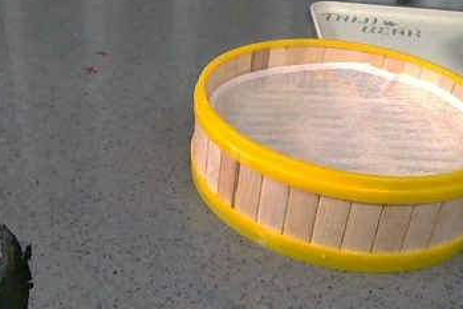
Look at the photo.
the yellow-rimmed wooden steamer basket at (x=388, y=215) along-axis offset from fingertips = 16.1 cm
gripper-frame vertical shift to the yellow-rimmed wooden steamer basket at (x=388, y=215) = 10.5 cm down
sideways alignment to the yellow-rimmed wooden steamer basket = 9.8 cm right
